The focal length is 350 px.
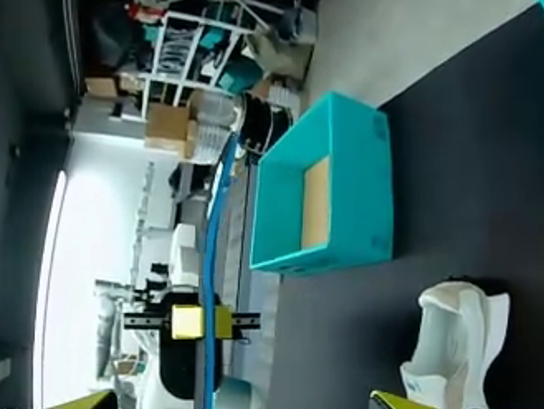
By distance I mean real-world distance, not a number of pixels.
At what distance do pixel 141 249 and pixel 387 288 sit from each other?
3.86 meters

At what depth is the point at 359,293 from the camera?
25.61 inches

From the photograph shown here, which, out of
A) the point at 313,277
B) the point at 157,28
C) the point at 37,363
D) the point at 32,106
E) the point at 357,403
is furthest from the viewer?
the point at 32,106

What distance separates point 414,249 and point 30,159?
214.69 inches

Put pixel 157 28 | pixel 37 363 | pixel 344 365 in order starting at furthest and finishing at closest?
pixel 37 363, pixel 157 28, pixel 344 365

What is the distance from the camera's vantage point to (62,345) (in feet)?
12.69

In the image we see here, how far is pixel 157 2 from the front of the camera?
9.310 feet

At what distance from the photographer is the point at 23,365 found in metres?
3.57

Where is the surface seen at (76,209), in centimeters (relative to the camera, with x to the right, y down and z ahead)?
(-279.0, -2.6, 446.3)

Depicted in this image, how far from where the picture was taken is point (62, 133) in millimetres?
4573

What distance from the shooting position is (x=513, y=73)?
393 millimetres

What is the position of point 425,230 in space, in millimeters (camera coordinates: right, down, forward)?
(249, 34, 525)

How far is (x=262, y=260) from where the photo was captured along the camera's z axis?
0.87m

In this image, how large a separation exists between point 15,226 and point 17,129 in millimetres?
1431

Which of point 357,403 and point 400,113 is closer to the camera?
point 357,403

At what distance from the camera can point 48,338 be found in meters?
3.83

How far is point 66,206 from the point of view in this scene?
442.7 cm

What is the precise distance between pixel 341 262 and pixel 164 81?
4.29m

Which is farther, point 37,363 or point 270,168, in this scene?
point 37,363

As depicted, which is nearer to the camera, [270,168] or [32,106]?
[270,168]

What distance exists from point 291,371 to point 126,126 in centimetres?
498.1

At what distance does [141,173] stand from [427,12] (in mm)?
4339

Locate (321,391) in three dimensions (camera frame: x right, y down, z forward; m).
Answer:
(0.116, 0.405, 0.680)
